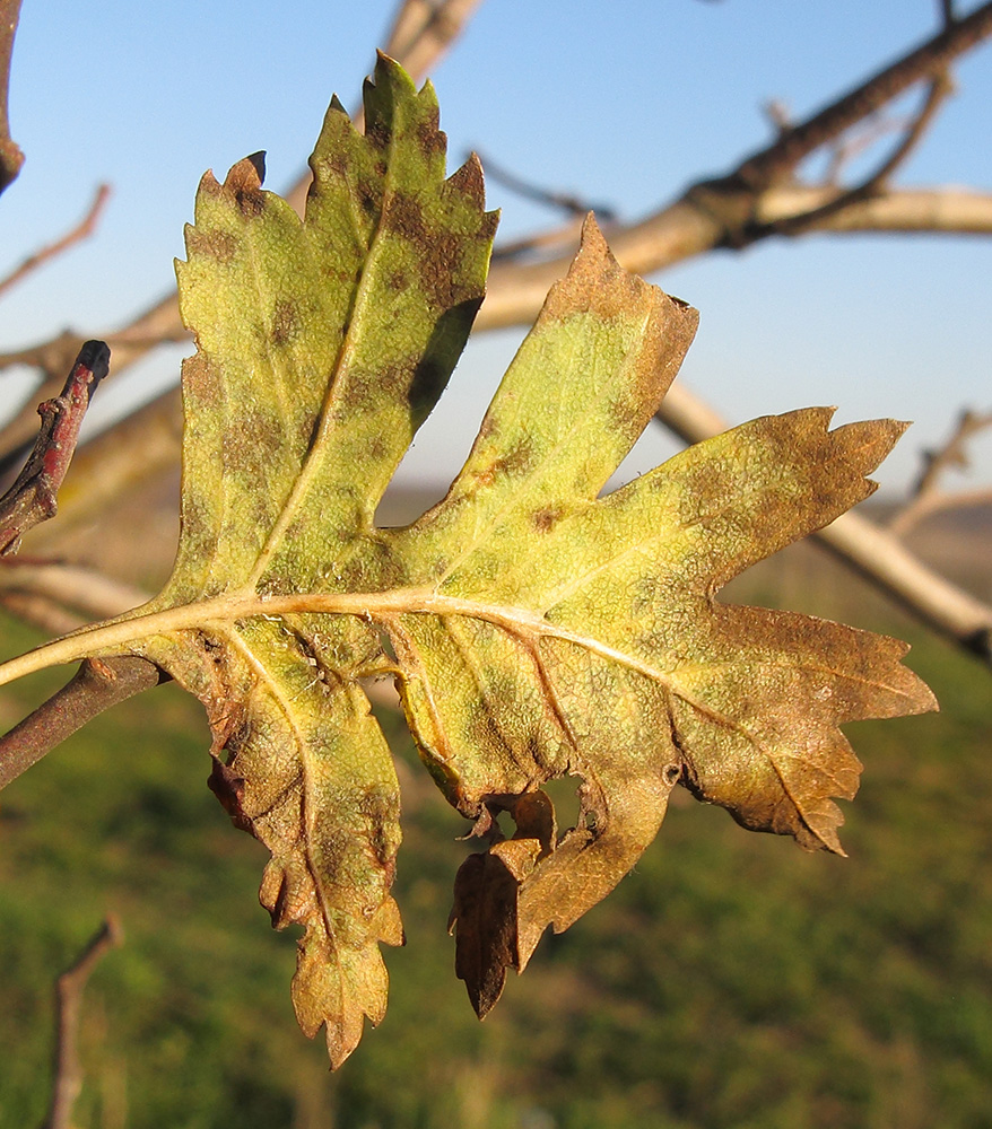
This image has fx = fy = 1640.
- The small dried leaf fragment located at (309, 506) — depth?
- 78 millimetres.
